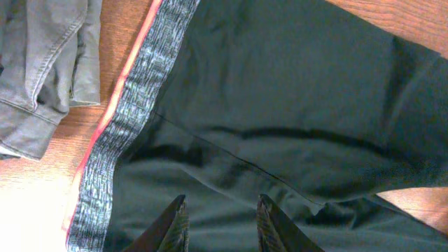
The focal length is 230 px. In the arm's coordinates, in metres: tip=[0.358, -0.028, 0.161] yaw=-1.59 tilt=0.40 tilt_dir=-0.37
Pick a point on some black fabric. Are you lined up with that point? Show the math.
Black fabric: pixel (299, 117)
Going straight down, the gripper lands at: (202, 143)
Offset right in the image ≈ 0.117 m
Offset up in the image ≈ 0.029 m
Image right, in the arm's axes = (cos(yaw), sin(yaw)) = (cos(-1.59), sin(-1.59)) = (-0.019, -1.000)
Image up, in the arm's axes = (-sin(yaw), cos(yaw)) = (1.000, -0.019)
Move = offset right · image right + offset up · image up = 0.117 · (-0.019, -1.000) + 0.029 · (1.000, -0.019) = (0.027, -0.118) m
Target = tip + move = (0.358, -0.028) + (0.027, -0.118) = (0.385, -0.146) m
Length of the move = √(0.027² + (-0.118)²) = 0.121 m
Lined up (within 0.02 m)? 0.121 ≥ 0.02, so no
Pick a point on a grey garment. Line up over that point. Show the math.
Grey garment: pixel (49, 27)
Going straight down, the gripper lands at: (202, 143)
Offset right in the image ≈ -0.132 m
Offset up in the image ≈ 0.106 m
Image right, in the arm's axes = (cos(yaw), sin(yaw)) = (cos(-1.59), sin(-1.59)) = (-0.019, -1.000)
Image up, in the arm's axes = (-sin(yaw), cos(yaw)) = (1.000, -0.019)
Move = offset right · image right + offset up · image up = -0.132 · (-0.019, -1.000) + 0.106 · (1.000, -0.019) = (0.109, 0.130) m
Target = tip + move = (0.358, -0.028) + (0.109, 0.130) = (0.467, 0.102) m
Length of the move = √(0.109² + 0.130²) = 0.170 m
Lined up to begin with (within 0.02 m)? 0.170 ≥ 0.02, so no
